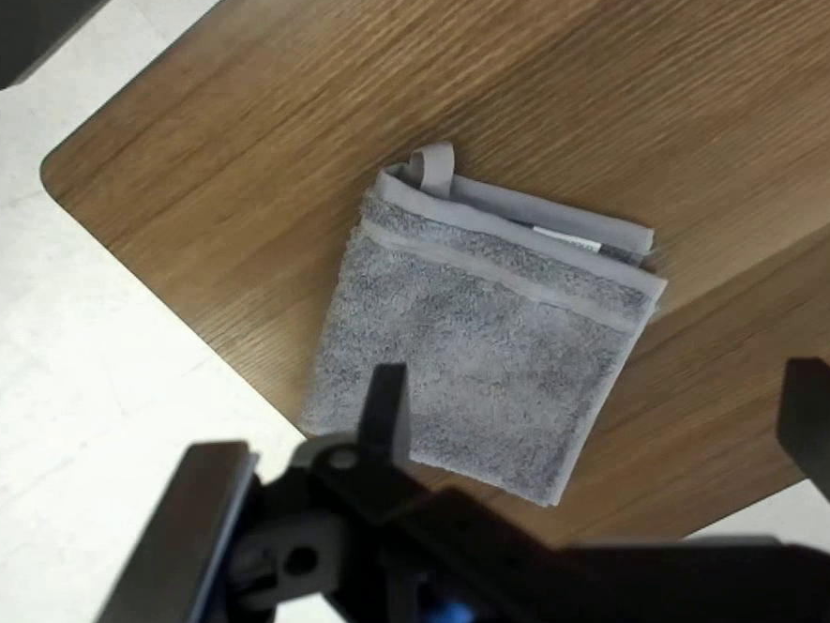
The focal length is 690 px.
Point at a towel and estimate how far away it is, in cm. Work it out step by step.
Location: (490, 330)
Endpoints: (339, 273), (618, 375)
Size in pixels = sqrt((618 - 339)^2 + (375 - 273)^2) = 297 px
Actual size: about 18.3 cm
Distance from the camera = focal length * actual size / size in pixels = 690 * 18.3 / 297 = 42.5 cm
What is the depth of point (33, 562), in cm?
153.9
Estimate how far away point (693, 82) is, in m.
0.362
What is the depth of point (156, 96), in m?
0.360
